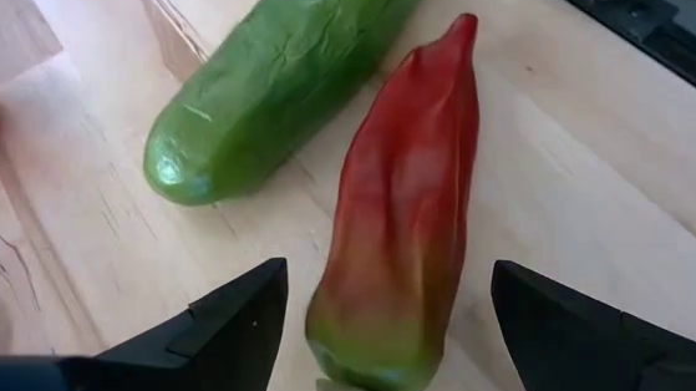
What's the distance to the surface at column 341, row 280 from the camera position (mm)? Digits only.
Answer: 94
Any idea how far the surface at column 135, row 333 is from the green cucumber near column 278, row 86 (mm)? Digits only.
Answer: 89
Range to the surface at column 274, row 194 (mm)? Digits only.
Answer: 142
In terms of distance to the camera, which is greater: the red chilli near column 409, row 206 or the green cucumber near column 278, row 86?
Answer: green cucumber
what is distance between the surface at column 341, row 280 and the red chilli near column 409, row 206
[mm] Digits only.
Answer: 26
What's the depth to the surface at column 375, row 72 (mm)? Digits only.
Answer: 158
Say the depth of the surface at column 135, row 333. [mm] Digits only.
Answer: 126
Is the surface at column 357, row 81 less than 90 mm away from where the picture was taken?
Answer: No.
